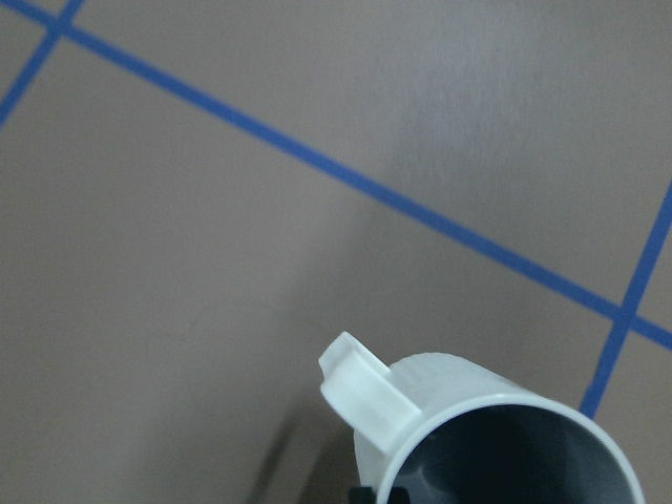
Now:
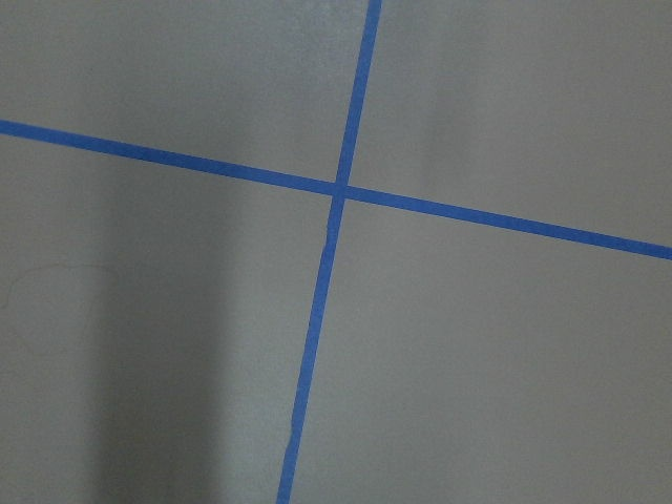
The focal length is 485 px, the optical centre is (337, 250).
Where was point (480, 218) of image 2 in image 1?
out of view
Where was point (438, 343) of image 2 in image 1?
out of view
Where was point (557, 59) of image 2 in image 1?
out of view
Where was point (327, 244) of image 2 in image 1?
[596, 378]
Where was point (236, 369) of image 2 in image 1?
out of view
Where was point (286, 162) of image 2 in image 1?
[567, 263]
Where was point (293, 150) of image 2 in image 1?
[579, 252]
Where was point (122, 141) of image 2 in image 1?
[386, 187]
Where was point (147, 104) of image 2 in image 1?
[426, 155]
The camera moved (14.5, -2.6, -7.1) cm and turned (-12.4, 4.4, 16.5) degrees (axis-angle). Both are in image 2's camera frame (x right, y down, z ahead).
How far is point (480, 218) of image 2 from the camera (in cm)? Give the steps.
In image 1: out of view, so can't triangulate
Depth ≈ 38.5 cm
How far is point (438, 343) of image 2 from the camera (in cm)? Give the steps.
In image 1: out of view, so can't triangulate
Depth ≈ 38.6 cm
